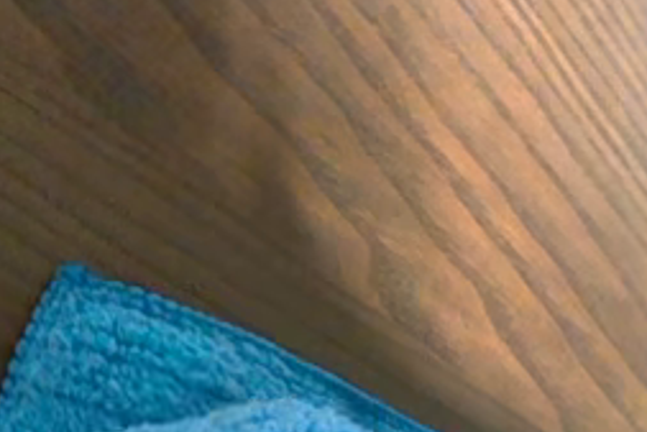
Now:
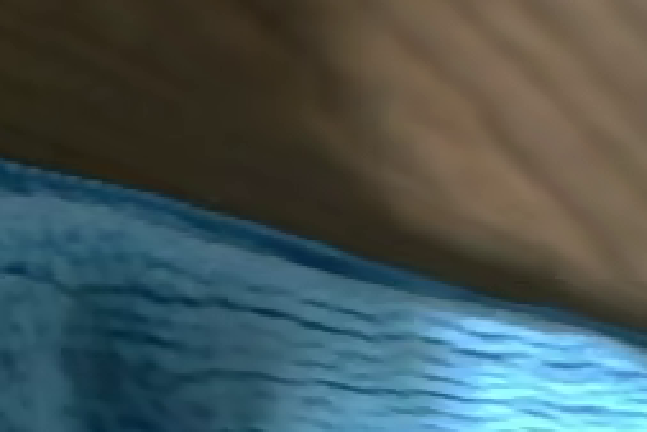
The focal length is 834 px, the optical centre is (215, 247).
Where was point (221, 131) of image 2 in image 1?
[298, 289]
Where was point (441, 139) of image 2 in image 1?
[453, 315]
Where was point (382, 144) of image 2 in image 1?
[410, 314]
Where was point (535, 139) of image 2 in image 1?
[521, 324]
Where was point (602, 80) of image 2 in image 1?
[571, 281]
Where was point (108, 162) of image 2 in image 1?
[216, 304]
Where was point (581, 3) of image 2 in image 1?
[558, 218]
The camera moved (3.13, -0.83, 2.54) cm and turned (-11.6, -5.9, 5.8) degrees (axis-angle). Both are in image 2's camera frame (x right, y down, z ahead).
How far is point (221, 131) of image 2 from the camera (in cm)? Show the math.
Match in image 1: (298, 289)
Lens distortion: small
With the camera's turn undone = (298, 289) rotated by (11.6, 5.9, -5.8) degrees = (383, 105)
Shift in x = 383 - 221 = 162 px
Pixels from centre = 383 - 215 = 168 px
Depth = (focal length * move right - pixels from centre * move ahead) / shift = (834 * 3.13 - 168 * 2.54) / 162 = (2610.42 - 426.72) / 162 = 2183.7 / 162 = 13.5 cm
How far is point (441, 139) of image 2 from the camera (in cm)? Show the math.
Match in image 1: (453, 315)
Lens distortion: small
With the camera's turn undone = (453, 315) rotated by (11.6, 5.9, -5.8) degrees = (548, 115)
Shift in x = 548 - 441 = 107 px
Pixels from centre = 548 - 215 = 333 px
Depth = (focal length * move right - pixels from centre * move ahead) / shift = (834 * 3.13 - 333 * 2.54) / 107 = (2610.42 - 845.82) / 107 = 1764.6 / 107 = 16.5 cm
